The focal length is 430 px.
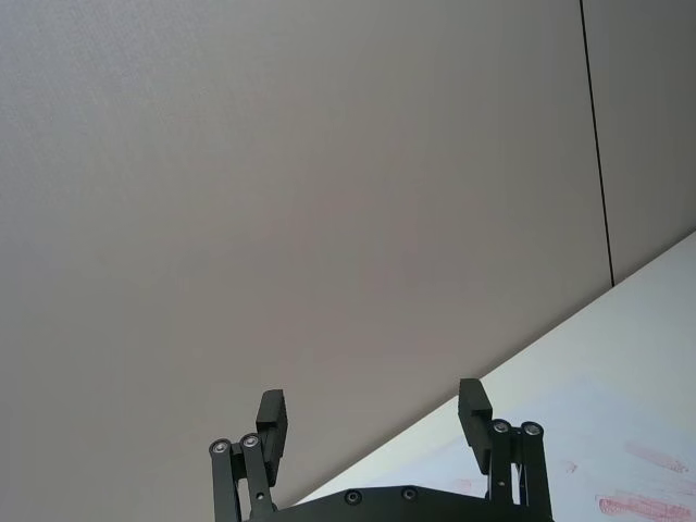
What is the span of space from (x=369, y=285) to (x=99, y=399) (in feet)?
0.764

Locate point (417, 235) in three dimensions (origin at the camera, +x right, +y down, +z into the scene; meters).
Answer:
(0.067, -0.026, 0.409)

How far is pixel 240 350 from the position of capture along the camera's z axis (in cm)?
35.2

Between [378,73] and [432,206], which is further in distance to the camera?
[432,206]

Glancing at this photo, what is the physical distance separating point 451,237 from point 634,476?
24.1 cm

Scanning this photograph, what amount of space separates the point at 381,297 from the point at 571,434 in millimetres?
197

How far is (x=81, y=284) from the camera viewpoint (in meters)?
0.289

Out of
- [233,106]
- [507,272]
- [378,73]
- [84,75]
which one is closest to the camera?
[84,75]

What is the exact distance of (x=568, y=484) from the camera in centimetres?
31.4

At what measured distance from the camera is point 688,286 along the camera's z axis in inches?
19.69

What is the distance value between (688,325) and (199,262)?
483mm

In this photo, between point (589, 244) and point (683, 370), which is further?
point (589, 244)

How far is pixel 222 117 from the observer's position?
30.8 centimetres

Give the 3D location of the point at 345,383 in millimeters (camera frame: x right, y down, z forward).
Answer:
(-2, 113, 403)

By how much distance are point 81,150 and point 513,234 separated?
0.404m

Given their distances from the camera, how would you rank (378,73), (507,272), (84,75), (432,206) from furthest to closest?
1. (507,272)
2. (432,206)
3. (378,73)
4. (84,75)

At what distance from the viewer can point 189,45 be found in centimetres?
28.9

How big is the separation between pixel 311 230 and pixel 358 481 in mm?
227

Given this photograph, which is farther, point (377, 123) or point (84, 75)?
point (377, 123)

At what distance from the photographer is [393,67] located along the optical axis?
362mm

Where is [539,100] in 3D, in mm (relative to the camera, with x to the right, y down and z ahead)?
(203, -171, 446)

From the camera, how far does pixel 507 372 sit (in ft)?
1.488

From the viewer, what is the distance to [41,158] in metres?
0.265
